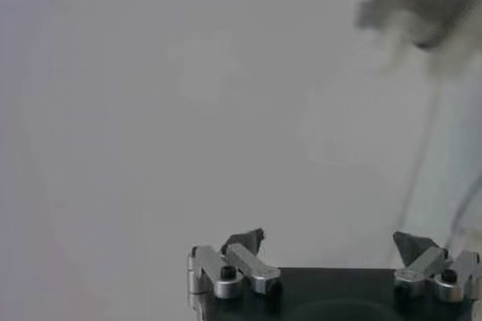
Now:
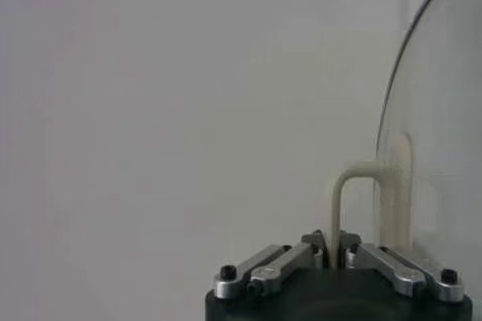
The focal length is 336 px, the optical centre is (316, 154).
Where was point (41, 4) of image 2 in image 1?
[152, 22]
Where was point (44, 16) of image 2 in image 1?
[151, 31]
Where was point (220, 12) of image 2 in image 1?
[283, 67]
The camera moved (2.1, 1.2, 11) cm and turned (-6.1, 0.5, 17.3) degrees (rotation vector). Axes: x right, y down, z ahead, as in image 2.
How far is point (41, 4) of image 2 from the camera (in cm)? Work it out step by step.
Match in image 1: (152, 22)
Lens distortion: small
With the camera's turn undone = (152, 22) rotated by (6.1, -0.5, -17.3) degrees = (103, 38)
Parallax in x = 103 - 41 = 62 px
Pixels from centre = 103 - 316 = -213 px
Depth = (focal length * move right - pixels from centre * move ahead) / parallax = (336 * 2.1 - (-213) * 11) / 62 = (705.6 - (-2343)) / 62 = 3048.6 / 62 = 49.2 cm
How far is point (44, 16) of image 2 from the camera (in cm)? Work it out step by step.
Match in image 1: (151, 31)
Lens distortion: small
With the camera's turn undone = (151, 31) rotated by (6.1, -0.5, -17.3) degrees = (105, 47)
Parallax in x = 105 - 44 = 61 px
Pixels from centre = 105 - 316 = -211 px
Depth = (focal length * move right - pixels from centre * move ahead) / parallax = (336 * 2.1 - (-211) * 11) / 61 = (705.6 - (-2321)) / 61 = 3026.6 / 61 = 49.6 cm
